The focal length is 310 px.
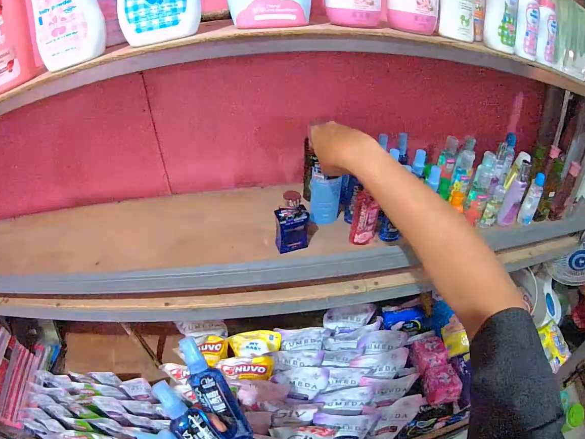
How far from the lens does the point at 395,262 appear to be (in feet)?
1.384

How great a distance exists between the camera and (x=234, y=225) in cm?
54.1

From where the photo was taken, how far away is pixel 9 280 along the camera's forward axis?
1.074 feet

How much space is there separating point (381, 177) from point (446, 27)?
0.234m

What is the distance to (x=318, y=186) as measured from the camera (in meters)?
0.535

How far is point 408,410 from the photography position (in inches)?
21.15

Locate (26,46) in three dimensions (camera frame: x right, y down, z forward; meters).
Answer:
(-0.325, -0.224, 0.233)

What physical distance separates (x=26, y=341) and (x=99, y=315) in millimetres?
679

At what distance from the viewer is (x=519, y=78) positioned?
1.895 feet

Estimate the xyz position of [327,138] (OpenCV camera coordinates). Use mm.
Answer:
(47, -105, 397)

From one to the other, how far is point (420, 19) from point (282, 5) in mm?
163

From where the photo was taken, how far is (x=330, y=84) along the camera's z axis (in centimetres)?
57.2

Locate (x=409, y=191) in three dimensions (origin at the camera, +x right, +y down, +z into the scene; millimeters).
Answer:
(129, -31, 325)

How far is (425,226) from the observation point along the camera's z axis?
31.3cm

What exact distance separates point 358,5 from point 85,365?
107.9 centimetres

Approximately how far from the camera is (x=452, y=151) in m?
0.604
